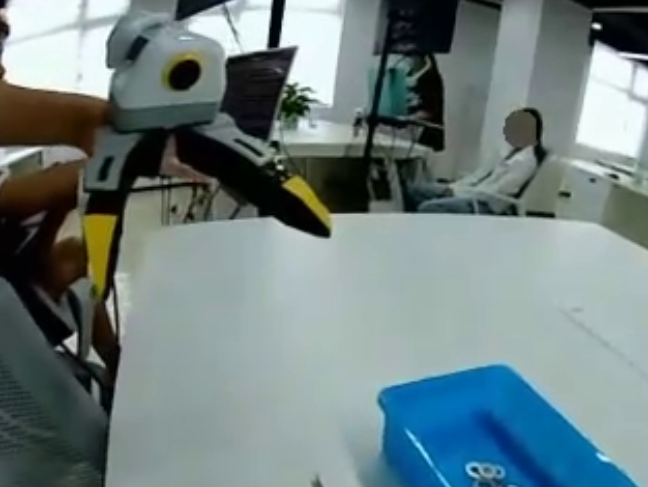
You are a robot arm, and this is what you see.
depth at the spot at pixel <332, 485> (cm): 28
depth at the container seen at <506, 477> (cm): 27
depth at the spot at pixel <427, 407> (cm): 31
